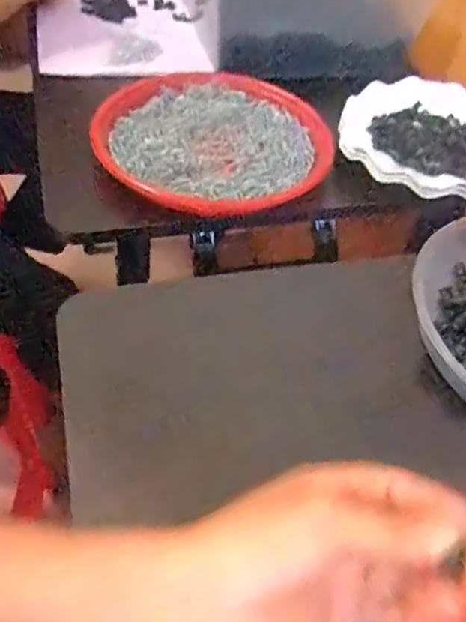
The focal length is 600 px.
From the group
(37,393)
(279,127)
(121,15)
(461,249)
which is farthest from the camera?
(121,15)

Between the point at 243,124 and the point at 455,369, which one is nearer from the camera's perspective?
the point at 455,369

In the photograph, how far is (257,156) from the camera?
0.62 meters

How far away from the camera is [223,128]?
64.6cm

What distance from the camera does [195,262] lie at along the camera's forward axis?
568mm

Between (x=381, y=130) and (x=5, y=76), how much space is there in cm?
43.3

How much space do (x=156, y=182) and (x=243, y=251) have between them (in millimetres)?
107

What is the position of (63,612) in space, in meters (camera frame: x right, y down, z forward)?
(-0.068, 0.121, 0.241)

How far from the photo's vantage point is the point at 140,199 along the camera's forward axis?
1.782 ft

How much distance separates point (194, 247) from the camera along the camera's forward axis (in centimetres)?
56.2

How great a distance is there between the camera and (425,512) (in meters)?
0.25

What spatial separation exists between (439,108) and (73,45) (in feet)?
1.51

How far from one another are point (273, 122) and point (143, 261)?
0.757 feet

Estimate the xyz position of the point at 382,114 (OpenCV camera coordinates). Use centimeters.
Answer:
(16.7, -22.0, 66.5)

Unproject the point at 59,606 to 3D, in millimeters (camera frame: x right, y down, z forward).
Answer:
(-70, 119, 241)

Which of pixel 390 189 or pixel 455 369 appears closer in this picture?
pixel 455 369

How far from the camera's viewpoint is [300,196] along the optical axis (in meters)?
0.57

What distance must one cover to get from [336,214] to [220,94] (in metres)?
0.22

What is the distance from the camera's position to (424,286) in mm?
488

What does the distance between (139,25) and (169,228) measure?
17.14 inches

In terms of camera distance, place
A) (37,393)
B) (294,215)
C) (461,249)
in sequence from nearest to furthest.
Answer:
1. (461,249)
2. (294,215)
3. (37,393)

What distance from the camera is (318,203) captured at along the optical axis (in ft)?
1.90

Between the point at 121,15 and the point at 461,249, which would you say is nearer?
the point at 461,249
